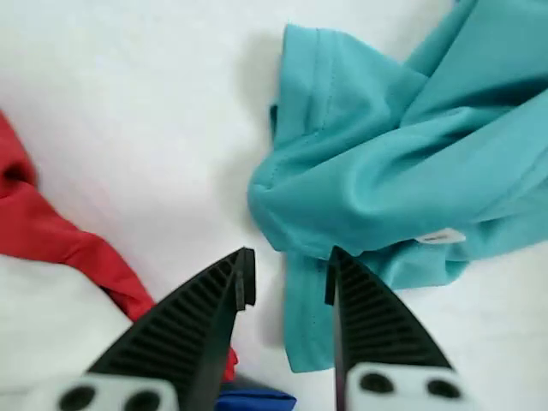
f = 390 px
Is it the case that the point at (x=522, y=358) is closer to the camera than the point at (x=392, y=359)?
no

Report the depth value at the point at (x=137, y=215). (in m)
0.20

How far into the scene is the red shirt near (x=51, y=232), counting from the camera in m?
0.18

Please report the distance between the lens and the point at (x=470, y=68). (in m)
0.15

